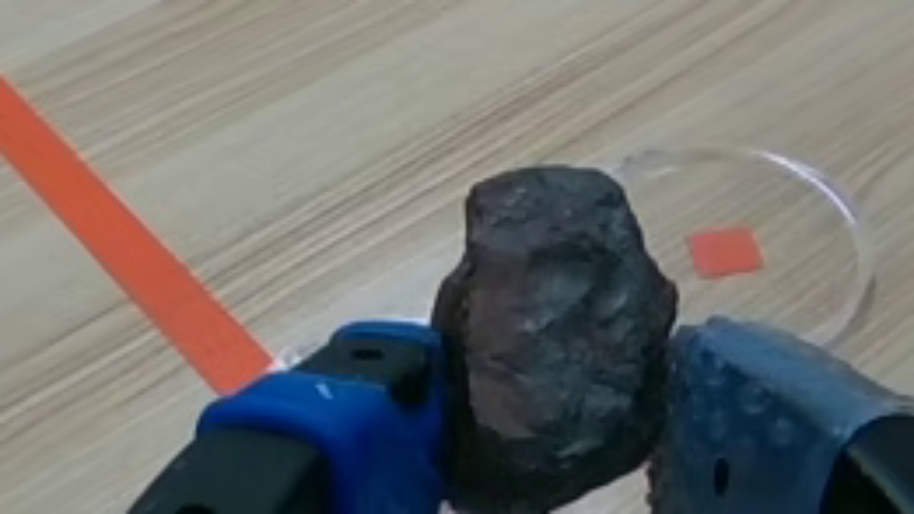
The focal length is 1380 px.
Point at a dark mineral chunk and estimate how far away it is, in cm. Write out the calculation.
Location: (551, 312)
Endpoints: (449, 347), (667, 347)
Apparent size = 667 - 449 = 218 px
True size ≈ 2.3 cm
Depth = focal length * true size / apparent size = 1380 * 2.3 / 218 = 14.6 cm
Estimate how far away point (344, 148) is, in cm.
45.7
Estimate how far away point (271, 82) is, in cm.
48.2
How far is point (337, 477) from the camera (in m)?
0.116
